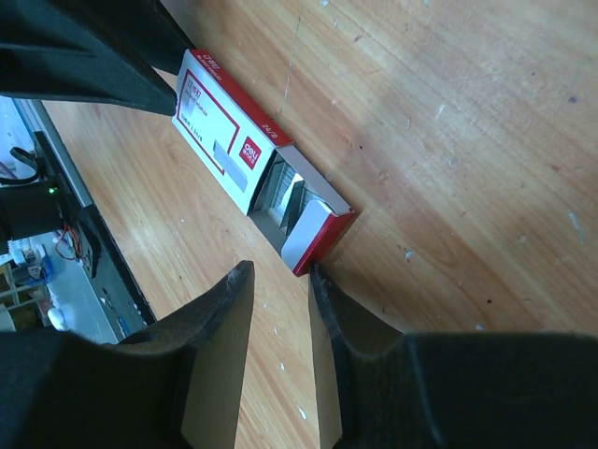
- What depth does the camera see the surface at (x=82, y=66) at? A rough figure will do. Use a full sentence.
- Measured from the camera, the surface at (x=82, y=66) is 15 cm away.
- Quick one: depth of the surface at (x=409, y=80)? A rough figure will do. Use a full sentence.
- Measured from the camera, the surface at (x=409, y=80) is 10 cm away.
- How much further from the camera does the surface at (x=446, y=322) appear to be than the surface at (x=562, y=67)? A rough figure will do. Use a full sentence.
- Taking the surface at (x=562, y=67) as the reference, the surface at (x=446, y=322) is farther away by 4 cm.
- The surface at (x=258, y=430) is how far from the camera? A rough figure will do. Use a full sentence.
- Seen from the camera, the surface at (x=258, y=430) lies at a depth of 24 cm.
- Let me know the depth of the surface at (x=125, y=261). A rough figure will do. Use a full sentence.
- The surface at (x=125, y=261) sits 38 cm from the camera.
